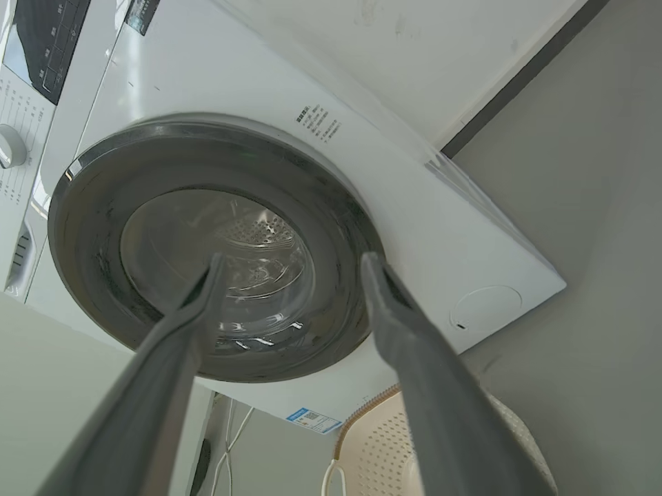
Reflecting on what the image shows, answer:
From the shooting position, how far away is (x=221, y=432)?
4.538 ft

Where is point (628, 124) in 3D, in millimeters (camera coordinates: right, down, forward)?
(547, -229, 669)

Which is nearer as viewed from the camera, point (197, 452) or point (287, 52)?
point (287, 52)

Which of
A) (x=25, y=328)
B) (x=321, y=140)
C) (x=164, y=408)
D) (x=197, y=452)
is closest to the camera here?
(x=164, y=408)

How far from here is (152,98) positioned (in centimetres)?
37.0

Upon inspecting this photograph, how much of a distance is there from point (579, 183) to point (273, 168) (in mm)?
625

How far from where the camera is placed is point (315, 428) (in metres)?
0.81

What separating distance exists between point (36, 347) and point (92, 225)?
101.0 centimetres

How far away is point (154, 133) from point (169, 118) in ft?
0.19

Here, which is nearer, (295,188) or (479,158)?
(295,188)

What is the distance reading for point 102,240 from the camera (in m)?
0.46

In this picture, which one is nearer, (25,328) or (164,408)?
(164,408)

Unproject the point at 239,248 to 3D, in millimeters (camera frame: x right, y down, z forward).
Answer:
(-158, 1, 568)

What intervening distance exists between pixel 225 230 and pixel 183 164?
0.18 metres

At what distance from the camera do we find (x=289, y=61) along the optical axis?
35.9 centimetres

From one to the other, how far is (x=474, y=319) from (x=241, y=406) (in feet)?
3.62

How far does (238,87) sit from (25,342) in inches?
50.19

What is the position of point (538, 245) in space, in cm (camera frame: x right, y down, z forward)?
(39.3, -0.5, 69.5)

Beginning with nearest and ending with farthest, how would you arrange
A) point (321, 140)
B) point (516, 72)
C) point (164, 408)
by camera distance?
point (164, 408)
point (321, 140)
point (516, 72)

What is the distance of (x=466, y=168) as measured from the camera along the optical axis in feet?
3.26

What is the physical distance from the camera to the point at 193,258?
1.836 ft

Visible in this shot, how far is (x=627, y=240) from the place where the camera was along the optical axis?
0.57m

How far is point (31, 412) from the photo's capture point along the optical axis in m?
0.96
